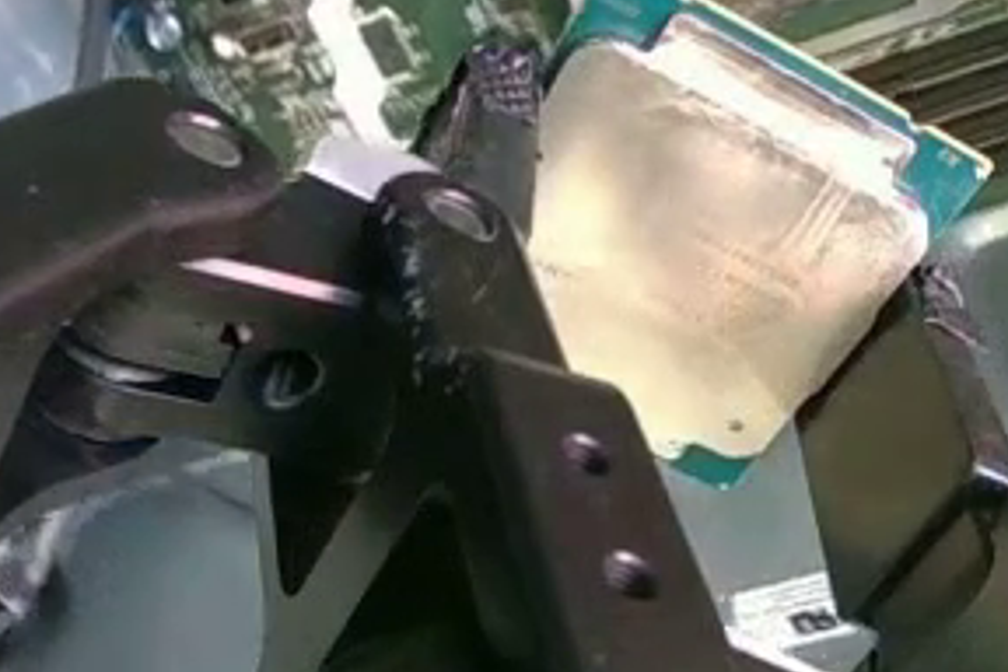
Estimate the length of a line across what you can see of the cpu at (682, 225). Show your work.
True size ~ 4.0 cm
Edge pixels: (540, 142), (863, 331)
Apparent size = sqrt((863 - 540)**2 + (331 - 142)**2) = 374 px
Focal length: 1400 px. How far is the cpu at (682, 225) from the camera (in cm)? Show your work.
Distance from the camera = focal length * true size / apparent size = 1400 * 4.0 / 374 = 15.0 cm
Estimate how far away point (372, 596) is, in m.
0.093
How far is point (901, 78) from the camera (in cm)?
31.4
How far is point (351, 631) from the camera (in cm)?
9.4
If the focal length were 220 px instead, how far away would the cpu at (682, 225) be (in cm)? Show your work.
Distance from the camera = focal length * true size / apparent size = 220 * 4.0 / 374 = 2.4 cm
